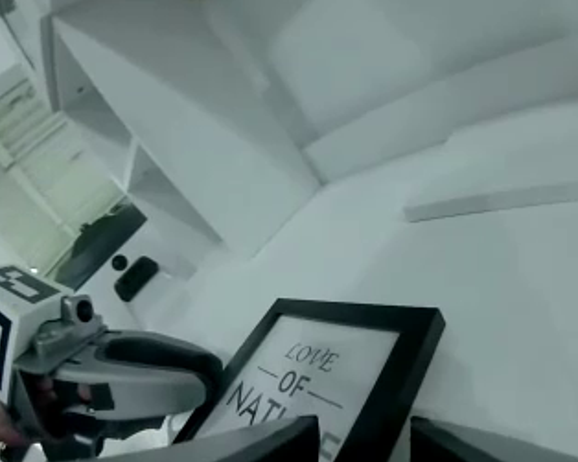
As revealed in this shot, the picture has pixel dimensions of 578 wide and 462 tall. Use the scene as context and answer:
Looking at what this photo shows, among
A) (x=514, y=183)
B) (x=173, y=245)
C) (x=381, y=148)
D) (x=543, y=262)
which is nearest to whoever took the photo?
(x=543, y=262)

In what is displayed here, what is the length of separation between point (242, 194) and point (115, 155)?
373 mm

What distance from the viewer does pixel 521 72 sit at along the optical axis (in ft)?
0.759

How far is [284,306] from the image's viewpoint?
22.9 centimetres

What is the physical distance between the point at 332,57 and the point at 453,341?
0.446 metres

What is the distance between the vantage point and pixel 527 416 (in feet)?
0.216

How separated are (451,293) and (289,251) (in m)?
0.255

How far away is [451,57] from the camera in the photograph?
29.9 cm

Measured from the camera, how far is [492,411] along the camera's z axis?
3.07 inches

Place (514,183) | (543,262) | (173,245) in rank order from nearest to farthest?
1. (543,262)
2. (514,183)
3. (173,245)

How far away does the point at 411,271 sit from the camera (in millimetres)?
183

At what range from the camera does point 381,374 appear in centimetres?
12.1

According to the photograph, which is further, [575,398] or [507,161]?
[507,161]

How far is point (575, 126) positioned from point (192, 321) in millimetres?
530

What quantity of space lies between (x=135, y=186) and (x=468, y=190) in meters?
0.643

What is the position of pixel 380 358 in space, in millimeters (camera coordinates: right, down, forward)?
(45, 65, 128)

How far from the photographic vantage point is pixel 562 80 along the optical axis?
20.1cm

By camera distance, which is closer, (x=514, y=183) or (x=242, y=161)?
(x=514, y=183)

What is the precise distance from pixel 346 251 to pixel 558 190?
190 mm

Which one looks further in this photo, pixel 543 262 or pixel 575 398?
pixel 543 262

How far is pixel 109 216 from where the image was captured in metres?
0.934

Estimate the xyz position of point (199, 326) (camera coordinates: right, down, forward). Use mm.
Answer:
(-128, 129, 378)

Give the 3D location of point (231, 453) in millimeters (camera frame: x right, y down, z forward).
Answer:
(-21, 65, 69)
